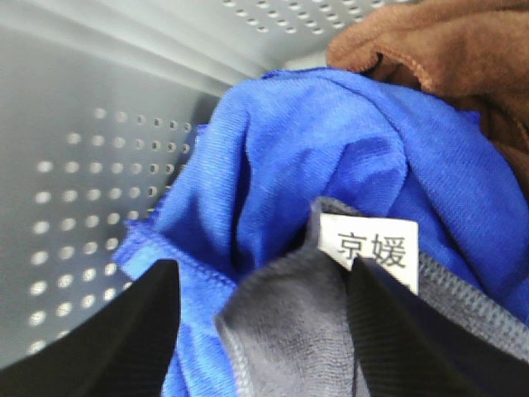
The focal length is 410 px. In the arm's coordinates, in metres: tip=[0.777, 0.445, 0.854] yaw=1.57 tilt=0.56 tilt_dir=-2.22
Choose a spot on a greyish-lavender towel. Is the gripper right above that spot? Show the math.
Greyish-lavender towel: pixel (285, 327)
Spot straight below the gripper: (279, 277)
Offset right in the picture: about 0.000 m
Offset up in the picture: about -0.018 m
Picture right, in the arm's axes = (cos(yaw), sin(yaw)) = (cos(1.57), sin(1.57)) = (0.001, 1.000)
Picture up, in the arm's axes = (-sin(yaw), cos(yaw)) = (-1.000, 0.001)
Move = offset right * picture right + offset up * picture up = 0.000 * (0.001, 1.000) + (-0.018) * (-1.000, 0.001) = (0.018, 0.000) m
New position = tip + move = (0.777, 0.445) + (0.018, 0.000) = (0.795, 0.445) m
Length of the move = sqrt(0.018^2 + 0.000^2) = 0.018 m
Lined up (within 0.02 m)? 0.018 < 0.02, so yes
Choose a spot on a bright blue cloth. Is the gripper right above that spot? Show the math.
Bright blue cloth: pixel (331, 157)
Spot straight below the gripper: (279, 277)
Offset right in the picture: about 0.007 m
Offset up in the picture: about 0.040 m
Picture right, in the arm's axes = (cos(yaw), sin(yaw)) = (cos(1.57), sin(1.57)) = (0.001, 1.000)
Picture up, in the arm's axes = (-sin(yaw), cos(yaw)) = (-1.000, 0.001)
Move = offset right * picture right + offset up * picture up = 0.007 * (0.001, 1.000) + 0.040 * (-1.000, 0.001) = (-0.040, 0.007) m
New position = tip + move = (0.777, 0.445) + (-0.040, 0.007) = (0.737, 0.452) m
Length of the move = sqrt((-0.040)^2 + 0.007^2) = 0.041 m
Lined up (within 0.02 m)? 0.041 >= 0.02, so no
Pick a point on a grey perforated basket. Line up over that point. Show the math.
Grey perforated basket: pixel (74, 125)
Spot straight below the gripper: (279, 277)
Offset right in the picture: about -0.073 m
Offset up in the picture: about 0.049 m
Picture right, in the arm's axes = (cos(yaw), sin(yaw)) = (cos(1.57), sin(1.57)) = (0.001, 1.000)
Picture up, in the arm's axes = (-sin(yaw), cos(yaw)) = (-1.000, 0.001)
Move = offset right * picture right + offset up * picture up = -0.073 * (0.001, 1.000) + 0.049 * (-1.000, 0.001) = (-0.049, -0.073) m
New position = tip + move = (0.777, 0.445) + (-0.049, -0.073) = (0.728, 0.372) m
Length of the move = sqrt((-0.049)^2 + (-0.073)^2) = 0.088 m
Lined up before the move (within 0.02 m)? 0.088 >= 0.02, so no
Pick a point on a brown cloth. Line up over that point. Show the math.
Brown cloth: pixel (446, 49)
Spot straight below the gripper: (279, 277)
Offset right in the picture: about 0.045 m
Offset up in the picture: about 0.085 m
Picture right, in the arm's axes = (cos(yaw), sin(yaw)) = (cos(1.57), sin(1.57)) = (0.001, 1.000)
Picture up, in the arm's axes = (-sin(yaw), cos(yaw)) = (-1.000, 0.001)
Move = offset right * picture right + offset up * picture up = 0.045 * (0.001, 1.000) + 0.085 * (-1.000, 0.001) = (-0.085, 0.045) m
New position = tip + move = (0.777, 0.445) + (-0.085, 0.045) = (0.692, 0.490) m
Length of the move = sqrt((-0.085)^2 + 0.045^2) = 0.096 m
Lined up before the move (within 0.02 m)? 0.096 >= 0.02, so no
